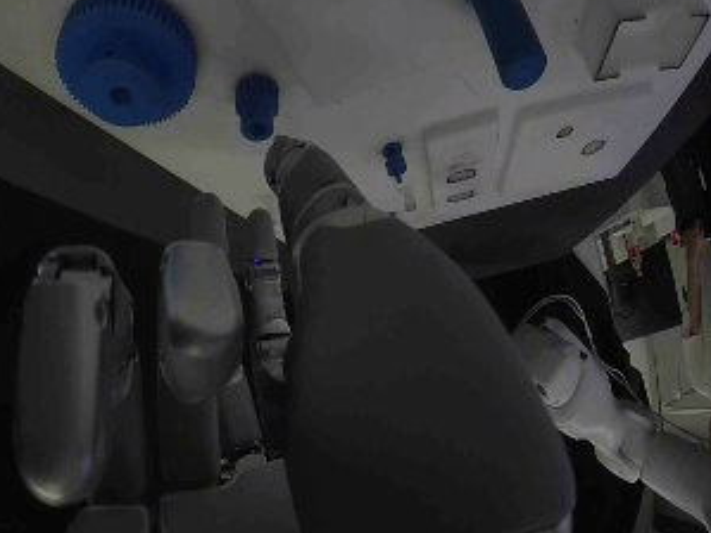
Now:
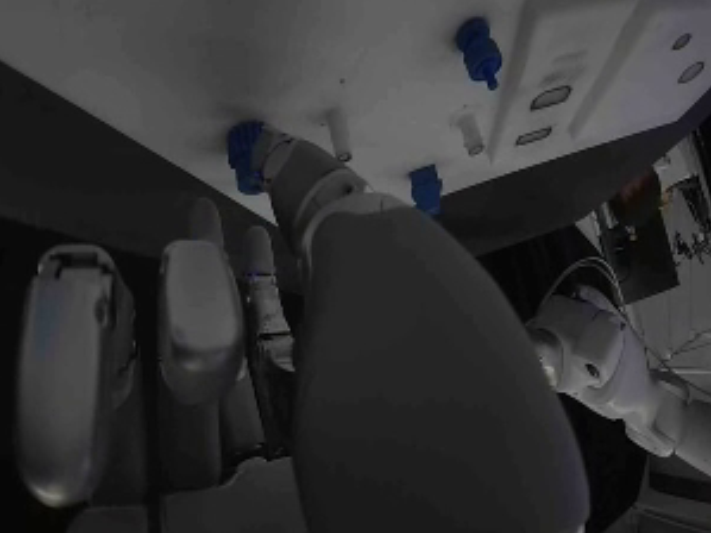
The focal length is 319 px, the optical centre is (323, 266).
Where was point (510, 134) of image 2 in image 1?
[439, 196]
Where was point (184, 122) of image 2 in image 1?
[234, 188]
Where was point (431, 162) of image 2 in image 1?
[391, 212]
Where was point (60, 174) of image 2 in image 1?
[154, 205]
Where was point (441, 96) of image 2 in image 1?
[383, 177]
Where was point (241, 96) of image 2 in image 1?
[265, 179]
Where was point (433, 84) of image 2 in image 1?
[376, 172]
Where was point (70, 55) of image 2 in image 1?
[179, 158]
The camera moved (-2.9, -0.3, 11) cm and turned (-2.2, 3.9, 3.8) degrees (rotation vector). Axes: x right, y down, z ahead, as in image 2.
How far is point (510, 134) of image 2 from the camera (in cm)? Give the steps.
Match in image 1: (439, 196)
Lens distortion: too large to triangulate
Estimated depth ≈ 16.5 cm
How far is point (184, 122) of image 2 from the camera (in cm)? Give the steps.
Match in image 1: (234, 188)
Lens distortion: too large to triangulate
Estimated depth ≈ 12.2 cm
